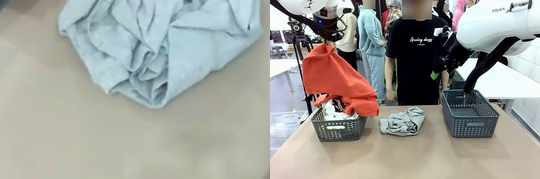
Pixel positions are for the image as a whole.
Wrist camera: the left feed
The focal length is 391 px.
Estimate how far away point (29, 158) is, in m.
0.48
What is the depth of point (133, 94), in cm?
48.6
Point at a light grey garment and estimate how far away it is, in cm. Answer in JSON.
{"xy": [166, 27], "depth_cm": 46.3}
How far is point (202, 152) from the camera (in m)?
0.48
